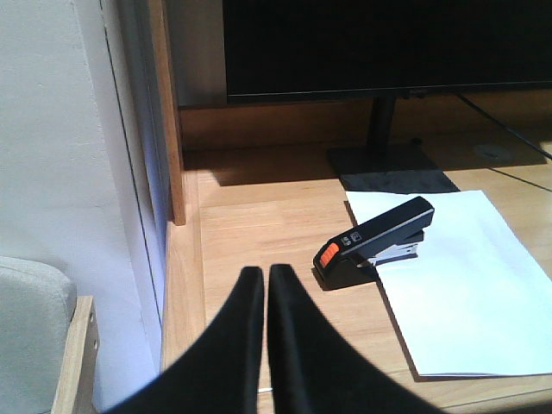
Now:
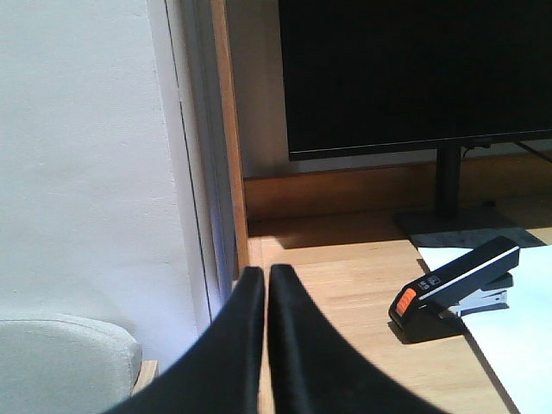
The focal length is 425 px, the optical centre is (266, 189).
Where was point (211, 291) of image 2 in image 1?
[146, 223]
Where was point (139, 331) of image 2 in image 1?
[71, 269]
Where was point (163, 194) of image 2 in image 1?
[89, 140]
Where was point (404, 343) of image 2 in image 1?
[324, 290]
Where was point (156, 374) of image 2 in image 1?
[92, 309]
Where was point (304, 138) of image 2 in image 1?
[243, 81]
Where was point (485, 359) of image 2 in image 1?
[391, 306]
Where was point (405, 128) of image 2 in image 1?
[346, 76]
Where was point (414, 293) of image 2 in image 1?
[337, 248]
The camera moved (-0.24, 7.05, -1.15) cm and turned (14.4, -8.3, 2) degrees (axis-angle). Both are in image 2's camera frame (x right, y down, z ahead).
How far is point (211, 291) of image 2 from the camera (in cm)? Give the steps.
Match in image 1: (146, 223)
Lens distortion: small
Without the rotation = (146, 223) rotated by (-14.4, 8.3, -2) degrees = (209, 336)
Disparity in y = 336 - 291 = 45 px
Pixels from centre = 336 - 189 = 147 px
Depth = (focal length · move down - pixels from centre · move ahead) / disparity = (425 · 7.05 - 147 · (-1.15)) / 45 = (2996.25 - (-169.05)) / 45 = 3165.3 / 45 = 70.3 cm
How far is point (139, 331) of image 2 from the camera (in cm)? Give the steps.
Match in image 1: (71, 269)
Lens distortion: small
Without the rotation = (71, 269) rotated by (-14.4, 8.3, -2) degrees = (134, 386)
Disparity in y = 386 - 331 = 55 px
Pixels from centre = 386 - 189 = 197 px
Depth = (focal length · move down - pixels from centre · move ahead) / disparity = (425 · 7.05 - 197 · (-1.15)) / 55 = (2996.25 - (-226.55)) / 55 = 3222.8 / 55 = 58.6 cm
